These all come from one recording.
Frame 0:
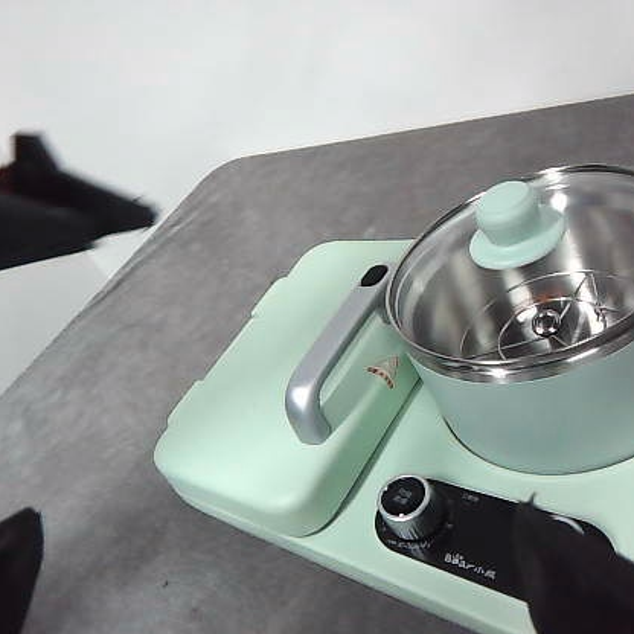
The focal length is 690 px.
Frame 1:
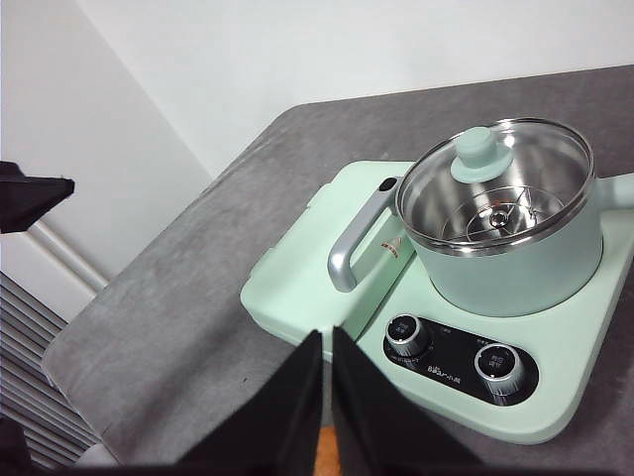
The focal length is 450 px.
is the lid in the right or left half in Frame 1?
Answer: right
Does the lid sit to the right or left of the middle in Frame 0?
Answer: right
